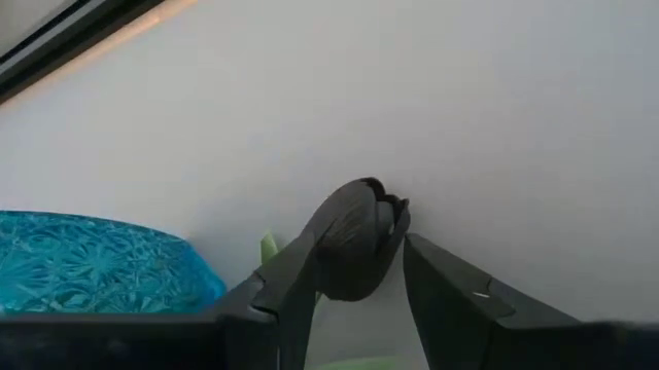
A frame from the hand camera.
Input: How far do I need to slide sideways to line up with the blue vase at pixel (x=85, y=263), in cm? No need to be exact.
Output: left by 10
